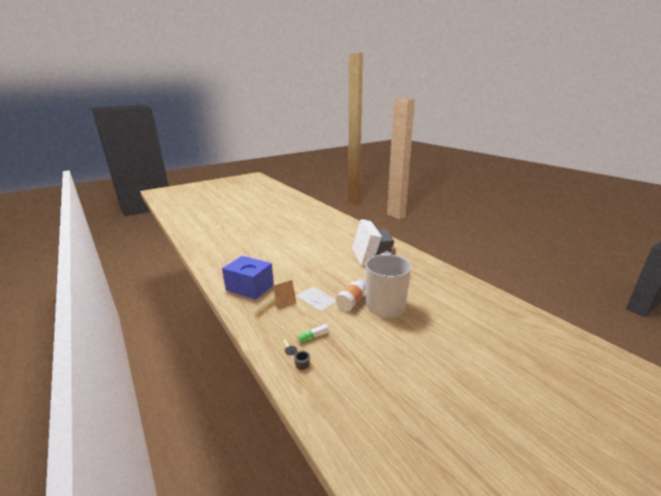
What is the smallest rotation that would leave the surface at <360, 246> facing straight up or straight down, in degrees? 75
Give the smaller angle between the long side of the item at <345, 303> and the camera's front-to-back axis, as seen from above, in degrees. 32
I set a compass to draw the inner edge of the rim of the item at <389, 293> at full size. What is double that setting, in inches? 4
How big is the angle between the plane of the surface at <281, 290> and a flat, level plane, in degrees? 74
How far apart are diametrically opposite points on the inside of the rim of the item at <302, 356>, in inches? 1
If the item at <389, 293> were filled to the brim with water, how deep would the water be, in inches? 4
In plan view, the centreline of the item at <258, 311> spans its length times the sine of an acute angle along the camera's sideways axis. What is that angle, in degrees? 31
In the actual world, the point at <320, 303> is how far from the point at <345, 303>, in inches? 3
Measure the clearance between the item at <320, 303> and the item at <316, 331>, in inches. 3
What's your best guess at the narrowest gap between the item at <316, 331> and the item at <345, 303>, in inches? 3
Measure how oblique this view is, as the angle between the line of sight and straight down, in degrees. 64
